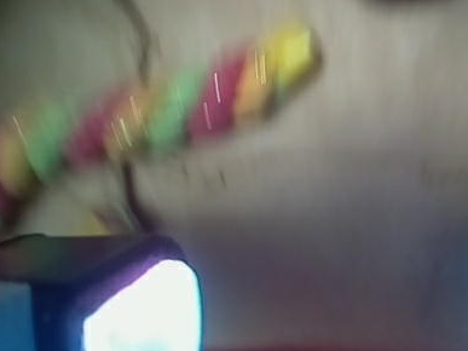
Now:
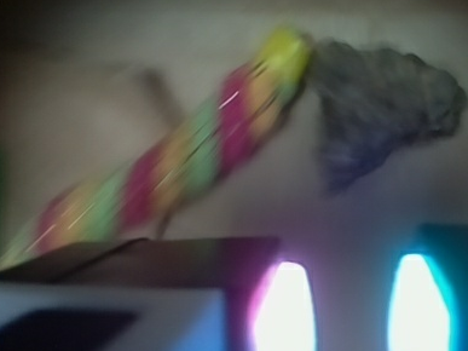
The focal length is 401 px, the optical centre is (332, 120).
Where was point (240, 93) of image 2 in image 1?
moved
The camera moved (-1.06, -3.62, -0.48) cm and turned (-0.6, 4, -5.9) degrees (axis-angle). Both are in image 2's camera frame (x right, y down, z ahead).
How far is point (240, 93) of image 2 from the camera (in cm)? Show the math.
Match in image 1: it moved, so can't triangulate
Depth: about 10.5 cm
